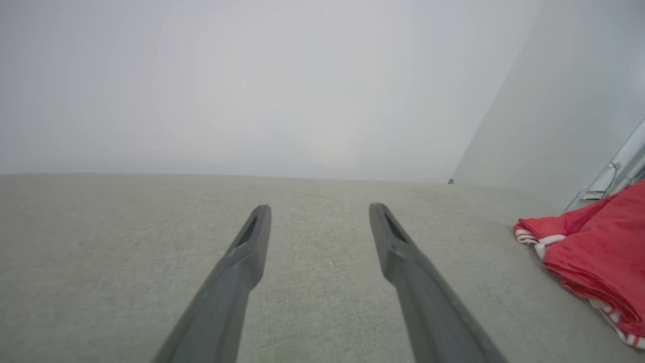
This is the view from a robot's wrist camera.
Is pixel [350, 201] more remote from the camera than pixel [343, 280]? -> Yes.
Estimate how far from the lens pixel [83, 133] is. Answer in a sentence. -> Its depth is about 38.3 cm.
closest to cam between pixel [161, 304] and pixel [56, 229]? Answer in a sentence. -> I'd say pixel [161, 304].
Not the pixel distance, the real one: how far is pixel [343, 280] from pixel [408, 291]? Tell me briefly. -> Straight line: 16.7 cm.
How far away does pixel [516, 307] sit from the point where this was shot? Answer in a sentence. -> The depth is 22.3 cm.
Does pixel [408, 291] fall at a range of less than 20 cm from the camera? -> Yes.
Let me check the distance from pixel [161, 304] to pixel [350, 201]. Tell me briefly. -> roughly 23.2 cm
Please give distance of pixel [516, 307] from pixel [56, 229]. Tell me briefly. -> roughly 44.4 cm
